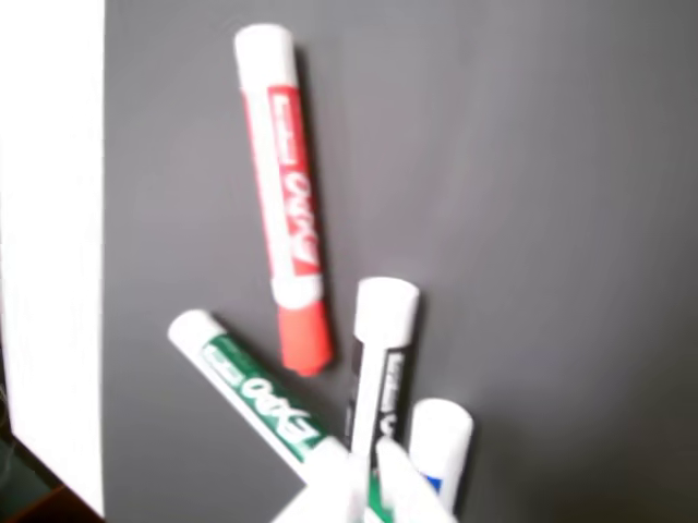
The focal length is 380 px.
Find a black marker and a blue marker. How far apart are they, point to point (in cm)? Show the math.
Black marker: at (378, 371), depth: about 13.7 cm
Blue marker: at (440, 446), depth: about 13.2 cm
Offset across the image: about 3.2 cm
Depth offset = 13.7 - 13.2 = 0.5 cm
Straight-line distance = sqrt(offset across the image^2 + depth offset^2) = sqrt(3.2^2 + 0.5^2) = 3.2 cm
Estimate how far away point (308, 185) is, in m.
0.145
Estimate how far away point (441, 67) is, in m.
0.123
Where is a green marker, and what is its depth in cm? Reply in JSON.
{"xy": [244, 389], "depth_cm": 15.9}
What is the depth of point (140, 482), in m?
0.266
